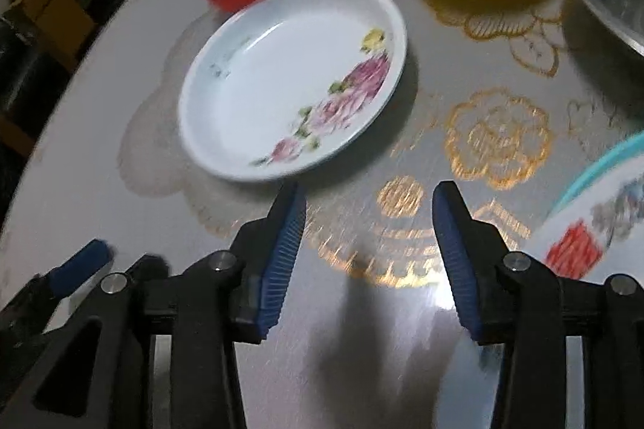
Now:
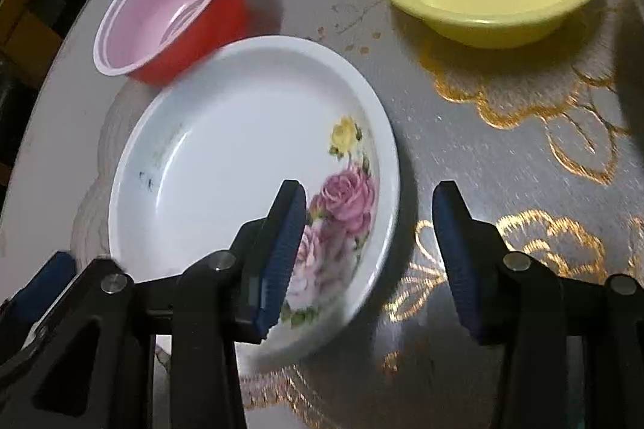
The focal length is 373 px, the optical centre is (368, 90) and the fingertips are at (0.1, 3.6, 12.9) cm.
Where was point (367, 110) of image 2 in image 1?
[393, 22]
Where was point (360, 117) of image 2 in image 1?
[386, 26]
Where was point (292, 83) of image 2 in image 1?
[339, 10]
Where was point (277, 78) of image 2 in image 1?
[329, 7]
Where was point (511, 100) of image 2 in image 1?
[487, 27]
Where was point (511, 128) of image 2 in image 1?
[484, 42]
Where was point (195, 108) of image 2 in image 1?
[262, 25]
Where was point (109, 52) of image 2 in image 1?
out of view
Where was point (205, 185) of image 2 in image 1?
[263, 76]
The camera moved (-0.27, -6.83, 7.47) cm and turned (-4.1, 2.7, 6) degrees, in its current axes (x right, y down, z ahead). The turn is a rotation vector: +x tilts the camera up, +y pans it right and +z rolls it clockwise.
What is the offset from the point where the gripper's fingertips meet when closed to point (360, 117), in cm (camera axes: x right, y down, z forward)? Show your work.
Match in image 1: (386, 26)
Lens distortion: small
With the camera's turn undone = (386, 26) rotated by (4.1, -2.7, -6) degrees = (360, -2)
Disparity in y = -2 - 117 = -119 px
Pixels from centre = -2 - 90 = -92 px
Depth = (focal length × move down - pixels from centre × move ahead) / disparity = (373 × (-6.83) - (-92) × 7.47) / (-119) = (-2547.59 - (-687.24)) / (-119) = -1860.35 / (-119) = 15.6 cm
Right of the camera = (x - centre x) × depth / focal length = (360 - 368) × 15.6 / 373 = -0.3 cm
Down from the camera = (y - centre y) × depth / focal length = (117 - 90) × 15.6 / 373 = 1.1 cm
Offset = (right, down, depth) - fingertips = (-0.3, 1.1, 15.6) - (0.1, 3.6, 12.9) = (-0.4, -2.5, 2.7) cm
Between the fingers? no
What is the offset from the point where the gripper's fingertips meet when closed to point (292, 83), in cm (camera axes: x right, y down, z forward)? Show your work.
Match in image 1: (339, 10)
Lens distortion: small
With the camera's turn undone = (339, 10) rotated by (4.1, -2.7, -6) degrees = (311, -14)
Disparity in y = -14 - 83 = -97 px
Pixels from centre = -14 - 90 = -104 px
Depth = (focal length × move down - pixels from centre × move ahead) / disparity = (373 × (-6.83) - (-104) × 7.47) / (-97) = (-2547.59 - (-776.88)) / (-97) = -1770.71 / (-97) = 18.3 cm
Right of the camera = (x - centre x) × depth / focal length = (292 - 368) × 18.3 / 373 = -3.7 cm
Down from the camera = (y - centre y) × depth / focal length = (83 - 90) × 18.3 / 373 = -0.3 cm
Offset = (right, down, depth) - fingertips = (-3.7, -0.3, 18.3) - (0.1, 3.6, 12.9) = (-3.8, -3.9, 5.4) cm
Between the fingers? no
